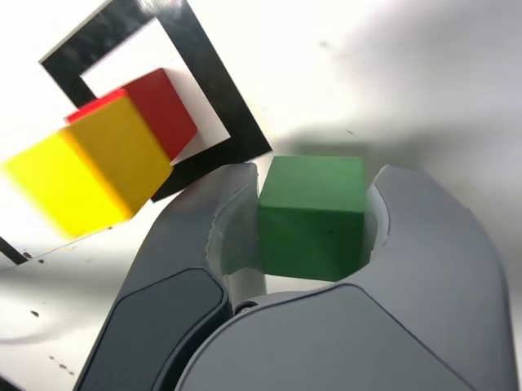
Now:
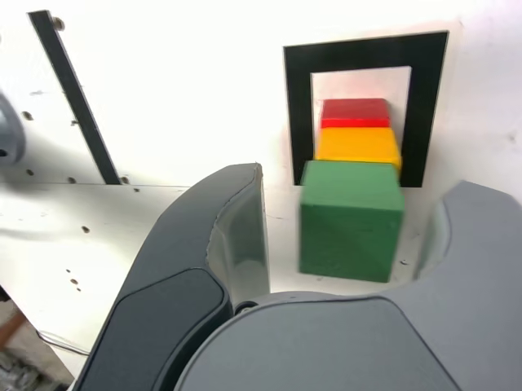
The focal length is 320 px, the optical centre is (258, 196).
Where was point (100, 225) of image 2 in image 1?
[41, 306]
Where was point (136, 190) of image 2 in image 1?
[41, 261]
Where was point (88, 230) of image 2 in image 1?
[37, 314]
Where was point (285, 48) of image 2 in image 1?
[42, 64]
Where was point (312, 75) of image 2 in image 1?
[82, 77]
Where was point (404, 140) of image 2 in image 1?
[210, 102]
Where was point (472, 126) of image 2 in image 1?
[270, 50]
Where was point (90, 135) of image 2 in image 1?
out of view
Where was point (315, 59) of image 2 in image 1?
[72, 60]
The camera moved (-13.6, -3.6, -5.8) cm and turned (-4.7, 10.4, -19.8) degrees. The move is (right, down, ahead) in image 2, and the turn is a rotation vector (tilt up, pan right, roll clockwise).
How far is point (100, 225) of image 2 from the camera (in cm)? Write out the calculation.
Same point in image 1: (41, 306)
Lens distortion: small
Corrected for the turn = (41, 306) rotated by (4.7, -10.4, 19.8) degrees = (-77, 192)
Shift in x = -77 − 100 = -177 px
Pixels from centre = -77 − 258 = -335 px
Depth = (focal length × move right − pixels from centre × move ahead) ÷ shift = (320 × (-13.6) − (-335) × (-5.8)) ÷ (-177) = (-4352 − 1943) ÷ (-177) = -6295 ÷ (-177) = 35.6 cm
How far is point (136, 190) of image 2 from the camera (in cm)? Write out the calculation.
Same point in image 1: (41, 261)
Lens distortion: small
Corrected for the turn = (41, 261) rotated by (4.7, -10.4, 19.8) degrees = (-62, 143)
Shift in x = -62 − 136 = -198 px
Pixels from centre = -62 − 258 = -320 px
Depth = (focal length × move right − pixels from centre × move ahead) ÷ shift = (320 × (-13.6) − (-320) × (-5.8)) ÷ (-198) = (-4352 − 1856) ÷ (-198) = -6208 ÷ (-198) = 31.4 cm
